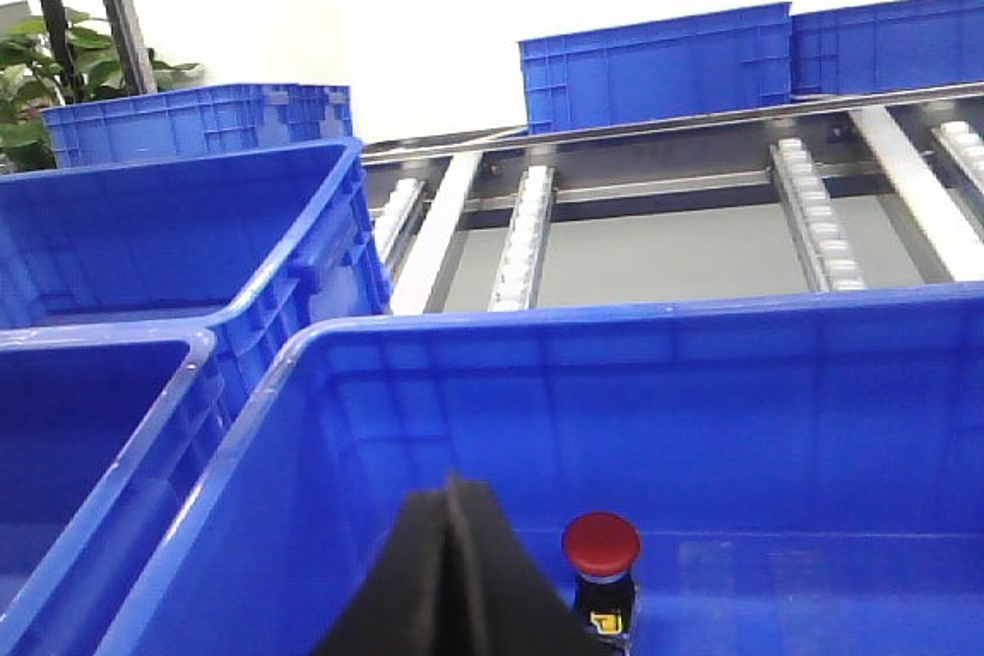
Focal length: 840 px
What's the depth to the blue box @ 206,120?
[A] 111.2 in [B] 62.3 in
B
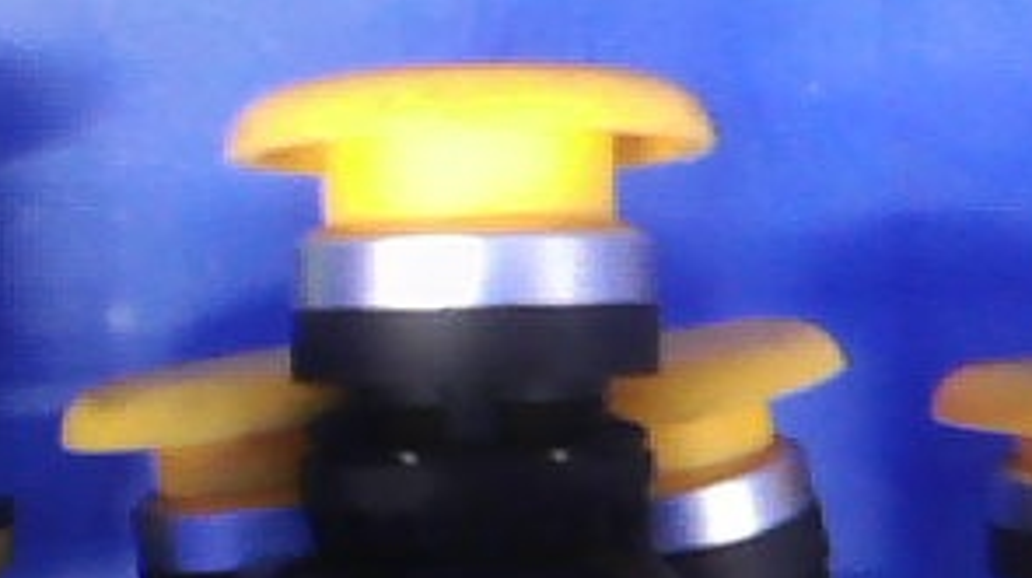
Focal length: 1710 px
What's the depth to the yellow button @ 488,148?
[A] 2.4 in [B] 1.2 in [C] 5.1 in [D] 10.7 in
C
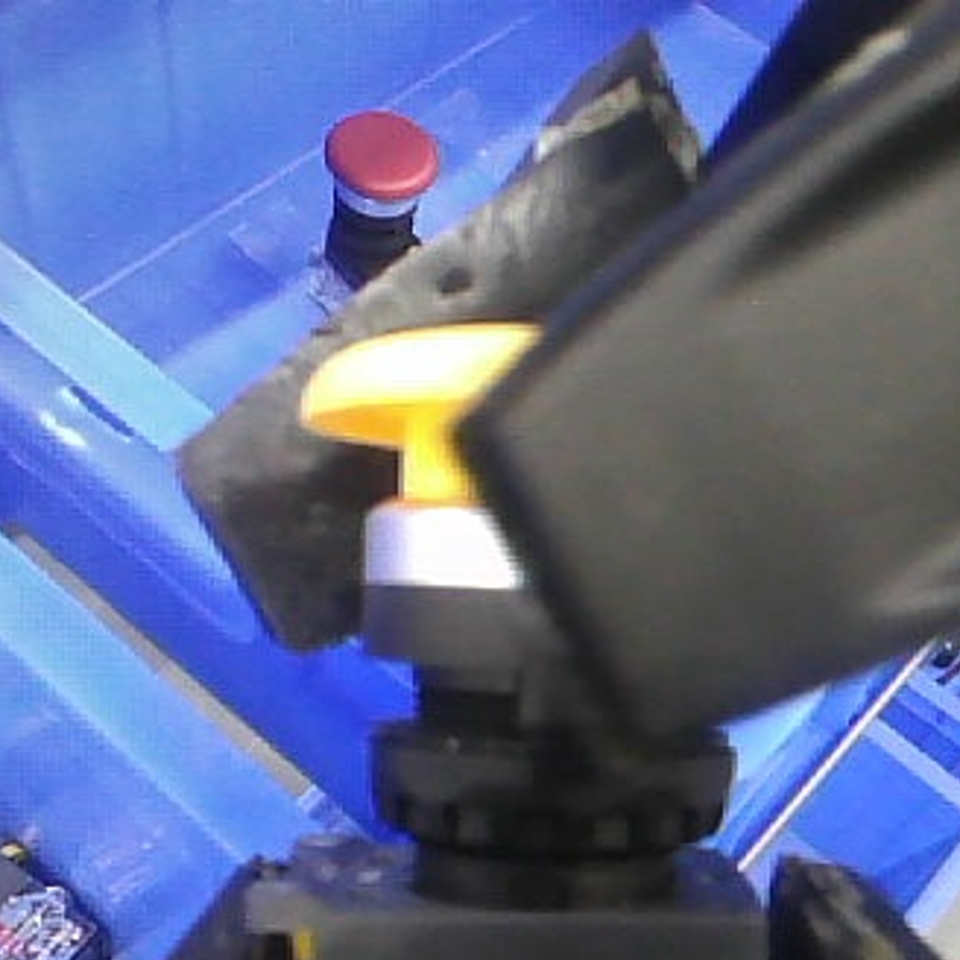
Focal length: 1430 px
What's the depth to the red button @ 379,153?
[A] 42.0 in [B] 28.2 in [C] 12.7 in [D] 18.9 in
D
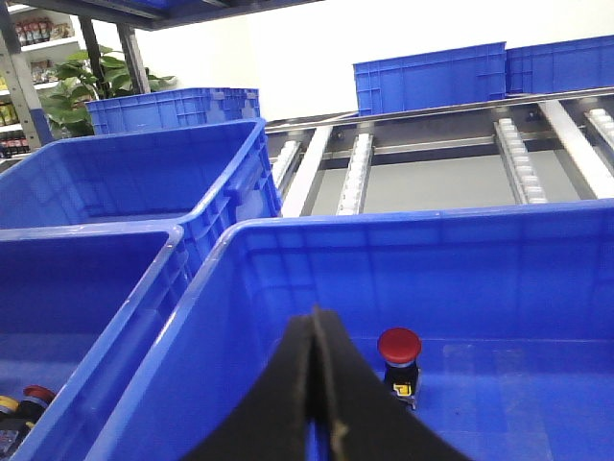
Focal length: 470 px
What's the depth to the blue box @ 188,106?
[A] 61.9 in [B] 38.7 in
A
